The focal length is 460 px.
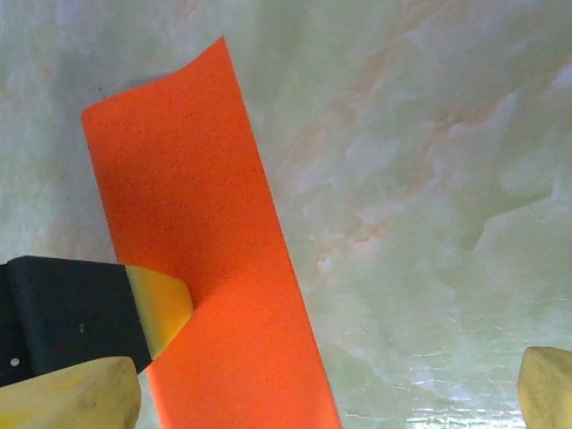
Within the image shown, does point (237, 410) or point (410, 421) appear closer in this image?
point (410, 421)

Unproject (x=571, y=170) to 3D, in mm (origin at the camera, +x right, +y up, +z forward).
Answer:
(72, 11, 109)

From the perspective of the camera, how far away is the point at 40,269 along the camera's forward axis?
156 mm

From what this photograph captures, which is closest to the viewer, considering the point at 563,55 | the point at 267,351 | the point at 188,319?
the point at 563,55

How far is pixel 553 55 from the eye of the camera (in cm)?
10.8

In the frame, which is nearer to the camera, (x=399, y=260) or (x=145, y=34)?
(x=399, y=260)

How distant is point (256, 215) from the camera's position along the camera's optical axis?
186 millimetres

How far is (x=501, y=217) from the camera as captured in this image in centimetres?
12.3

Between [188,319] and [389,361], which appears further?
[188,319]

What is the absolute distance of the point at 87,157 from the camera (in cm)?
27.4

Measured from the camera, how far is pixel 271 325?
0.189m

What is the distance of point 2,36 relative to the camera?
33.4cm

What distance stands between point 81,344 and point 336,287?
8.7cm

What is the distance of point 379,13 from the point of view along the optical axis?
0.139 m

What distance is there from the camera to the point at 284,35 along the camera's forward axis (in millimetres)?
165

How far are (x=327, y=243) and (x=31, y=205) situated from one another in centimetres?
26.2

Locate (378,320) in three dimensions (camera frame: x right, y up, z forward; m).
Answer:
(0.031, -0.036, 0.154)

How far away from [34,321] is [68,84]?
6.97 inches

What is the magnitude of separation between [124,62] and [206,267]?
114 millimetres

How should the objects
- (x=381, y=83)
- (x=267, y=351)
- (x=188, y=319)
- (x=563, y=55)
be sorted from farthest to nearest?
(x=188, y=319) → (x=267, y=351) → (x=381, y=83) → (x=563, y=55)

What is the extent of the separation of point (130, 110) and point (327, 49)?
126mm

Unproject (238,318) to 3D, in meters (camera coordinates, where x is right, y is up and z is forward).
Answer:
(-0.020, -0.045, 0.202)
